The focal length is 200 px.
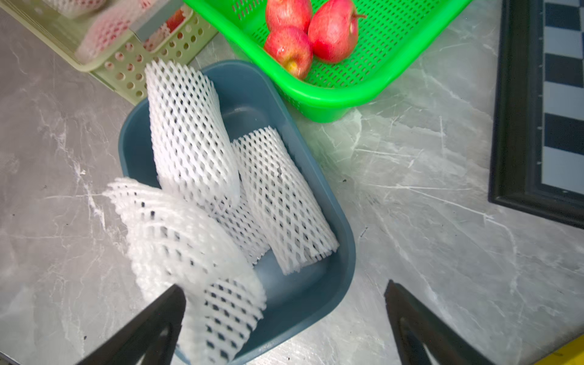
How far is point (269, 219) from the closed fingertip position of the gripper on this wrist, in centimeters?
9.2

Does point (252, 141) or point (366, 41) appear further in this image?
point (366, 41)

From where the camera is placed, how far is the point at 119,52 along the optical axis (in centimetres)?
22.3

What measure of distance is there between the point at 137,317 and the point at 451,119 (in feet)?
1.088

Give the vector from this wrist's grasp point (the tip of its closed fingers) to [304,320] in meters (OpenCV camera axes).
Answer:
(0.014, 0.049, 0.058)

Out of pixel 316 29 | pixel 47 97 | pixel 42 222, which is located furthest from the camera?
pixel 47 97

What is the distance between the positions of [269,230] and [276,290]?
7.5cm

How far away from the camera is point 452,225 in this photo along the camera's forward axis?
0.220 m

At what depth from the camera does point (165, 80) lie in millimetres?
197

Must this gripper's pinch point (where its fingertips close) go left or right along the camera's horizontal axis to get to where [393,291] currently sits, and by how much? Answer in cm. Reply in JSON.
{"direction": "right", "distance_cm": 4.7}

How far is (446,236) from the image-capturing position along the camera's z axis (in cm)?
21.8

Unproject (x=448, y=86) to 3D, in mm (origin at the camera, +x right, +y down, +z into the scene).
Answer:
(209, -109, 262)

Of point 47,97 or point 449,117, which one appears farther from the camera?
point 47,97

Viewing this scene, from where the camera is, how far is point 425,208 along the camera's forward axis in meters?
0.227

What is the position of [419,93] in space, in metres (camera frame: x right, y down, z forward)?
(0.173, -0.102, 0.263)

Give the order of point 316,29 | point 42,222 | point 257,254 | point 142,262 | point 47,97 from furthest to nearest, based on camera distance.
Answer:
point 47,97
point 42,222
point 316,29
point 257,254
point 142,262

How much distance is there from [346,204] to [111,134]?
33.2cm

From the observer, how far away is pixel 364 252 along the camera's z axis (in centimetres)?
22.1

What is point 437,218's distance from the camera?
0.223m

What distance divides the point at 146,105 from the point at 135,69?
0.235 ft

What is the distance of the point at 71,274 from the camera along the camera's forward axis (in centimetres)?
24.2

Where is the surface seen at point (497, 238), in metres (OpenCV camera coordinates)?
(0.221, 0.059, 0.213)

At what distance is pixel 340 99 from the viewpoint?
161 mm

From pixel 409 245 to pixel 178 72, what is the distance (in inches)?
11.44

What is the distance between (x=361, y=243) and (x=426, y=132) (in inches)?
5.93

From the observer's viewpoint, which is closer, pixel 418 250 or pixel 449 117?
pixel 418 250

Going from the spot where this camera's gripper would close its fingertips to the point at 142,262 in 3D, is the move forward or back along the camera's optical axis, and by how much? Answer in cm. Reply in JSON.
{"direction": "forward", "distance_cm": 3.2}
